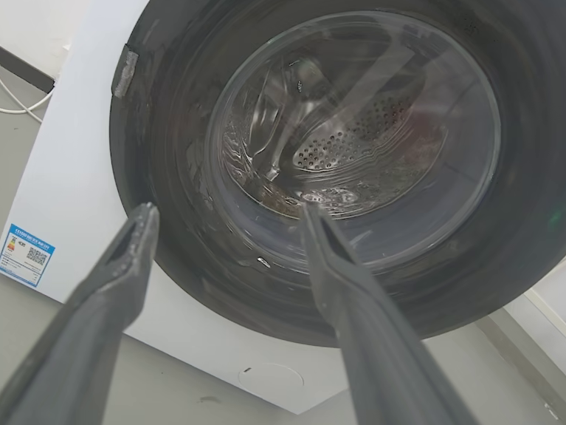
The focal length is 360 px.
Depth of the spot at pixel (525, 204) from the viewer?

41.1 cm

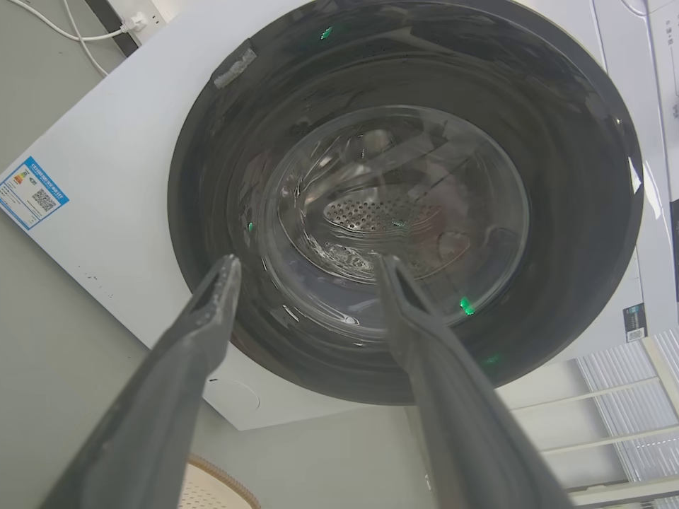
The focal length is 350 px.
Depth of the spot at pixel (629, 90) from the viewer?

32.9 cm

